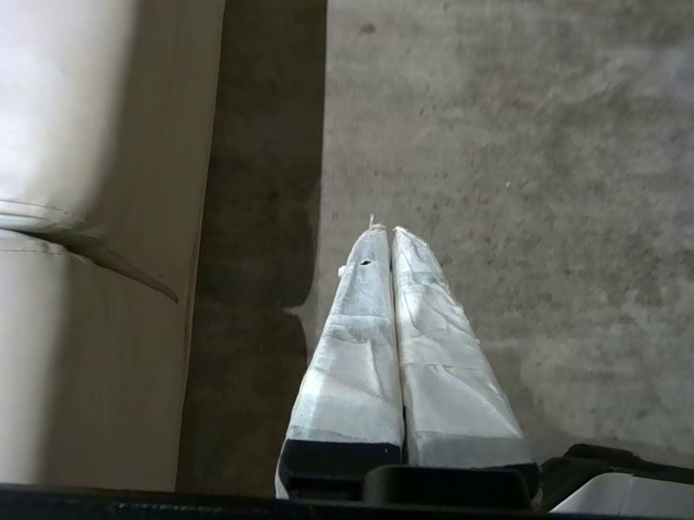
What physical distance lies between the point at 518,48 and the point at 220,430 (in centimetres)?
73.1

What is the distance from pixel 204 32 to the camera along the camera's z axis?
458mm

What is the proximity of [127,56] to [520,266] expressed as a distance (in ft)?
1.840

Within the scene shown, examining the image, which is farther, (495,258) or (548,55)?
(548,55)

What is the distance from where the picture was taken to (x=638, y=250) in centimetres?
68.4

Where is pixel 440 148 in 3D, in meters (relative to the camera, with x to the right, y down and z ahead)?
(0.140, -0.167, 0.707)

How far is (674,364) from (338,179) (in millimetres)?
538

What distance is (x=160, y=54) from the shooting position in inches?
12.62

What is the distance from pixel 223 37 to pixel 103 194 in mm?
568

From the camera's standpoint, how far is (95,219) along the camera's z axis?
0.260m

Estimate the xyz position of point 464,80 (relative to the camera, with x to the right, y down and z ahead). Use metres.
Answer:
(0.184, -0.281, 0.738)

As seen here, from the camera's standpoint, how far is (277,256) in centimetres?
65.2

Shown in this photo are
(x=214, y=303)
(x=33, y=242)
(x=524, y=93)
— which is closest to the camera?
(x=33, y=242)

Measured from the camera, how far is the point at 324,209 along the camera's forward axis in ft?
2.209

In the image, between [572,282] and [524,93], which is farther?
[524,93]

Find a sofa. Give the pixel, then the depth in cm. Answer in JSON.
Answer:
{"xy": [26, 217], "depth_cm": 23.4}

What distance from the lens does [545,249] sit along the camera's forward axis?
67.6cm

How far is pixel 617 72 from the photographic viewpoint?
2.485ft
